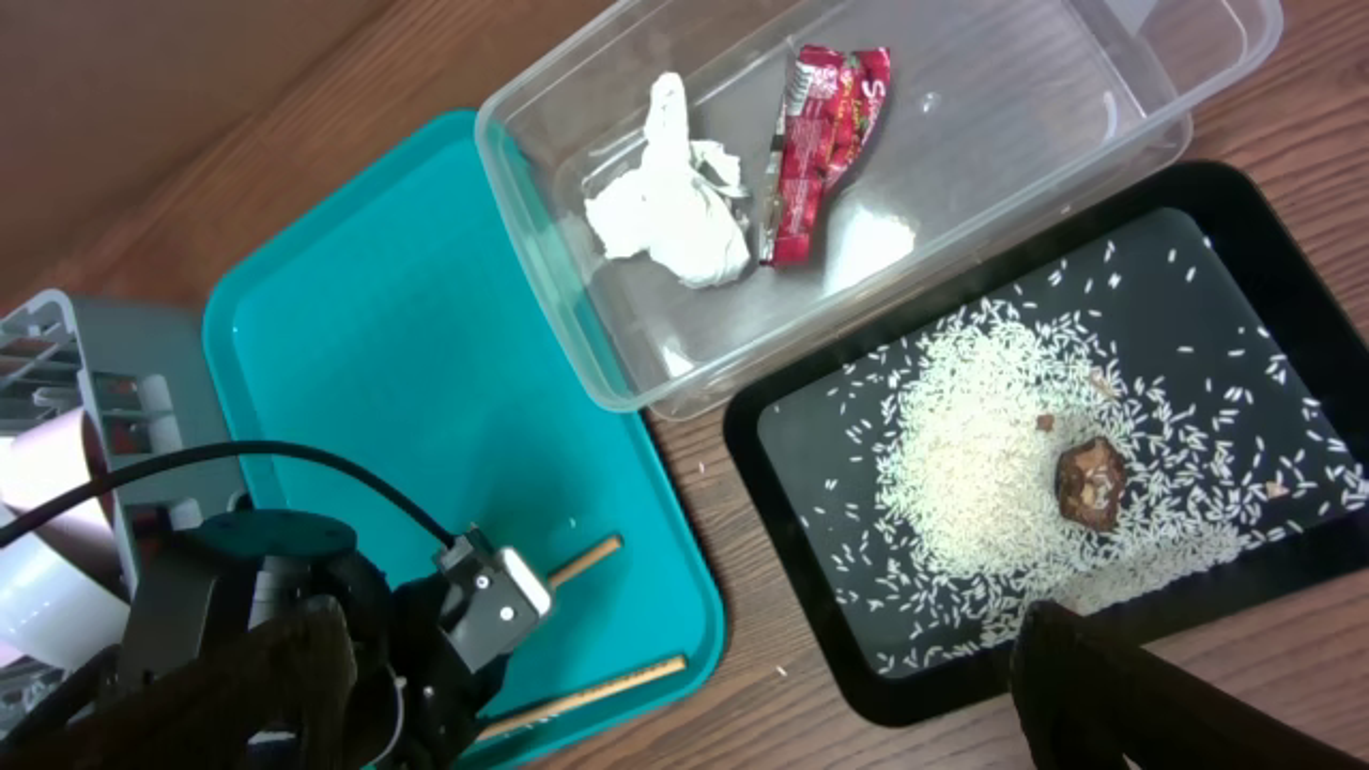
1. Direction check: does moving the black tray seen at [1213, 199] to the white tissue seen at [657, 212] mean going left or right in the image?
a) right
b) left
b
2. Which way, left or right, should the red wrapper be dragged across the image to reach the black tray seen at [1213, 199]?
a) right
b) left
a
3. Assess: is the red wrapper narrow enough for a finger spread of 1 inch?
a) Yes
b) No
b
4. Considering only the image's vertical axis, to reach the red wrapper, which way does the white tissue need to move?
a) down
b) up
b
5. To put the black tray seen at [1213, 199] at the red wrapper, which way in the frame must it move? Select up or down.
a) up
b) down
a
